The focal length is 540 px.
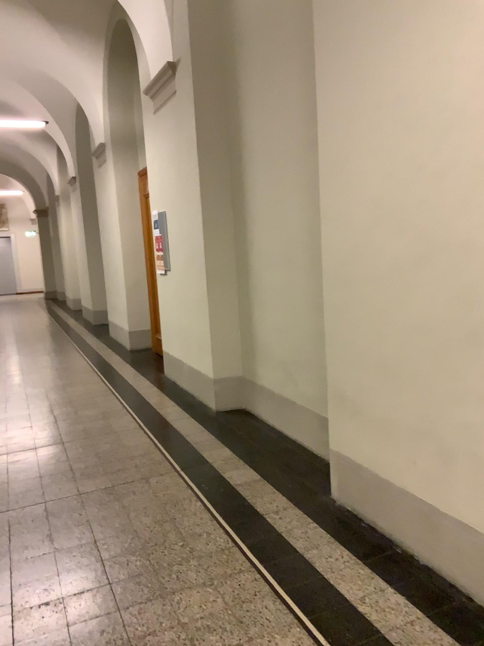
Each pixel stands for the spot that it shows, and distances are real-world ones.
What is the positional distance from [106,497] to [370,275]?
1987 mm

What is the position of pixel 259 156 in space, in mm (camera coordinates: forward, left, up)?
(4051, -141, 1198)

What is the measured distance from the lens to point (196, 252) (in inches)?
187

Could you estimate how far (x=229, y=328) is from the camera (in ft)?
15.2

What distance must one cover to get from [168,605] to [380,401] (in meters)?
1.28

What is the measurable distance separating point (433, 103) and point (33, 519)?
283cm

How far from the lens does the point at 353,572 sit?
2.32 metres

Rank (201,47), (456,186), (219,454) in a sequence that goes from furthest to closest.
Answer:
(201,47) → (219,454) → (456,186)

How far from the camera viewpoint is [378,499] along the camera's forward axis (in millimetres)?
2639

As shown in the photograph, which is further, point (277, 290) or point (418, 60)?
point (277, 290)

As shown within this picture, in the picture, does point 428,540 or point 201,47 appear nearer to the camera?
point 428,540

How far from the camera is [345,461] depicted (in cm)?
289

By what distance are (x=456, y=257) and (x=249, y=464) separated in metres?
2.09

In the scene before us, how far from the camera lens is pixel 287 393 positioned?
3992 mm

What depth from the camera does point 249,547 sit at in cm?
256

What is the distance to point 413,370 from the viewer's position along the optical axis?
2.31 meters

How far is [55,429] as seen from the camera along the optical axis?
4402 millimetres

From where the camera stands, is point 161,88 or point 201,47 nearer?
point 201,47

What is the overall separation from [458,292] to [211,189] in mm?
2896

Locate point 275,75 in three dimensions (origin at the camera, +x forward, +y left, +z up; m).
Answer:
(3.64, -0.23, 1.62)

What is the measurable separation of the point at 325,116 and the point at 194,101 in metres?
2.15

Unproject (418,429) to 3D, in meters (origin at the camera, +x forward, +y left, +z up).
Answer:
(2.31, -0.76, -0.49)

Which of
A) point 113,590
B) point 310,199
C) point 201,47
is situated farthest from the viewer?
point 201,47
